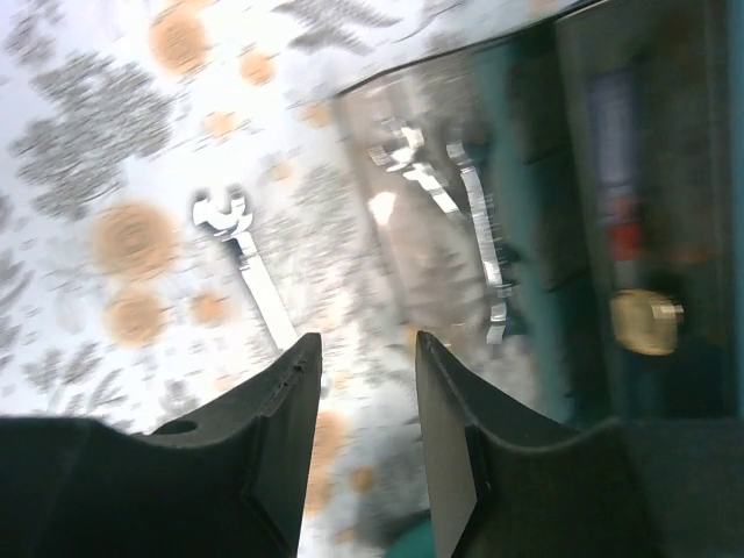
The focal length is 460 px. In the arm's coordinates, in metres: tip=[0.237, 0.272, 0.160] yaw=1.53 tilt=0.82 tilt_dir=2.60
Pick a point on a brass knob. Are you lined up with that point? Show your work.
Brass knob: at (646, 319)
Spot straight below the gripper: (262, 278)
Error right in the image ~ 0.172 m
Error up in the image ~ -0.016 m
Image right, in the arm's axes = (cos(yaw), sin(yaw)) = (cos(1.53), sin(1.53)) = (0.041, 0.999)
Image up, in the arm's axes = (-sin(yaw), cos(yaw)) = (-0.999, 0.041)
Move = error right * image right + error up * image up = 0.172 * (0.041, 0.999) + (-0.016) * (-0.999, 0.041) = (0.023, 0.171) m
Target = tip + move = (0.237, 0.272) + (0.023, 0.171) = (0.260, 0.443) m
Distance to move = sqrt(0.023**2 + 0.171**2) = 0.173 m
Lined up (within 0.02 m)? 0.173 >= 0.02, so no
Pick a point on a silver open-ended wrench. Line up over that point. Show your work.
Silver open-ended wrench: at (228, 227)
Spot straight below the gripper: (262, 278)
Error right in the image ~ -0.018 m
Error up in the image ~ 0.031 m
Image right, in the arm's axes = (cos(yaw), sin(yaw)) = (cos(1.53), sin(1.53)) = (0.041, 0.999)
Image up, in the arm's axes = (-sin(yaw), cos(yaw)) = (-0.999, 0.041)
Move = error right * image right + error up * image up = -0.018 * (0.041, 0.999) + 0.031 * (-0.999, 0.041) = (-0.032, -0.017) m
Target = tip + move = (0.237, 0.272) + (-0.032, -0.017) = (0.205, 0.255) m
Distance to move = sqrt((-0.032)**2 + (-0.017)**2) = 0.036 m
Lined up before moving (within 0.02 m)? 0.036 >= 0.02, so no
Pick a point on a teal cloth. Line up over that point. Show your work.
Teal cloth: at (412, 541)
Spot straight below the gripper: (262, 278)
Error right in the image ~ 0.106 m
Error up in the image ~ -0.216 m
Image right, in the arm's axes = (cos(yaw), sin(yaw)) = (cos(1.53), sin(1.53)) = (0.041, 0.999)
Image up, in the arm's axes = (-sin(yaw), cos(yaw)) = (-0.999, 0.041)
Move = error right * image right + error up * image up = 0.106 * (0.041, 0.999) + (-0.216) * (-0.999, 0.041) = (0.220, 0.097) m
Target = tip + move = (0.237, 0.272) + (0.220, 0.097) = (0.457, 0.369) m
Distance to move = sqrt(0.220**2 + 0.097**2) = 0.240 m
Lined up before moving (within 0.02 m)? 0.240 >= 0.02, so no
